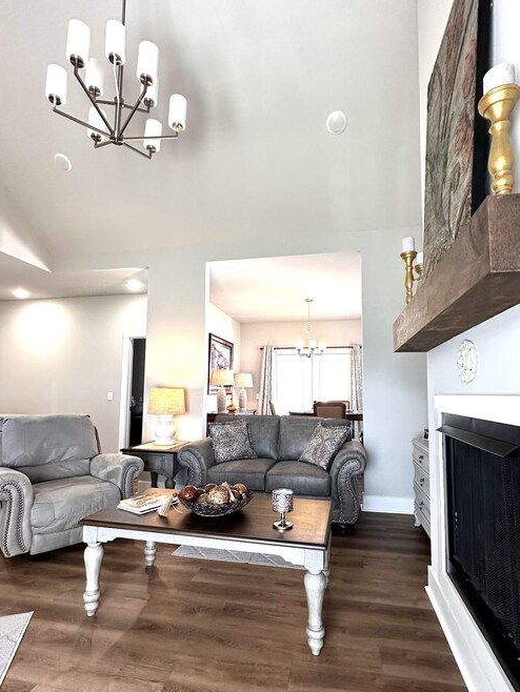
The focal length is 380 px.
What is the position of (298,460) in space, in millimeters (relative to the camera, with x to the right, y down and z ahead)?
(415, 1232, 4018)

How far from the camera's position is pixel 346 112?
3.38 meters

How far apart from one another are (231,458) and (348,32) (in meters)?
3.77

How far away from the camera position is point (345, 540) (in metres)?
3.08

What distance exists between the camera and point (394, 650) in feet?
5.50

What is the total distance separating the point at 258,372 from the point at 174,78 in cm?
599

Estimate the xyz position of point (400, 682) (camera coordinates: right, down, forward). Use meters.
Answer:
(0.58, 1.38, 1.49)

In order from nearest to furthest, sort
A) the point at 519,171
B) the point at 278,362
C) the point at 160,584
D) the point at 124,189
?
1. the point at 519,171
2. the point at 160,584
3. the point at 124,189
4. the point at 278,362

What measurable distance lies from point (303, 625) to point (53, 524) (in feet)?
6.13

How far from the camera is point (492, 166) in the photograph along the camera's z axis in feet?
3.50

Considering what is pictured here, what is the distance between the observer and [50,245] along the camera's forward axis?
16.5 ft

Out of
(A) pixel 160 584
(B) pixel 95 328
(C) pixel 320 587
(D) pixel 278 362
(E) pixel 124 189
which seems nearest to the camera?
(C) pixel 320 587

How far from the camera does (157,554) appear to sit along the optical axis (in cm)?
274

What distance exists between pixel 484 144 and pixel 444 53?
0.87 meters

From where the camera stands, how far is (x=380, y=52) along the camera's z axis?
3.04m

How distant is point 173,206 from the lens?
170 inches

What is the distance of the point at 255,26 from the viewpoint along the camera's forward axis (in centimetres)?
302

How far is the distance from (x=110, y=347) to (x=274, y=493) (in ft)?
15.1

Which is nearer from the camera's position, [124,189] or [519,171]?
[519,171]

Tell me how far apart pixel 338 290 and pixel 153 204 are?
10.0 feet

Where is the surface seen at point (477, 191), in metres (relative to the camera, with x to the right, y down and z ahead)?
(0.75, -0.53, 1.34)

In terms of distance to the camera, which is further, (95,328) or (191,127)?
(95,328)

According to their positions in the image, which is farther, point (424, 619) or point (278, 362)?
point (278, 362)
